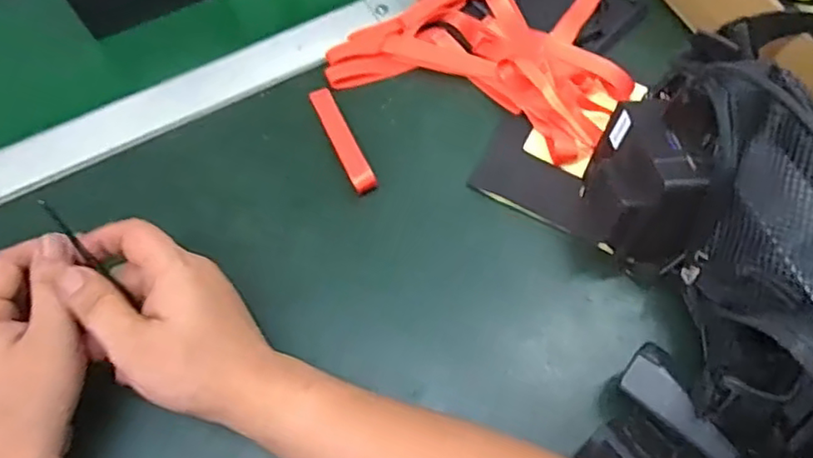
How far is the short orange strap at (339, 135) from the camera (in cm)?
46.3
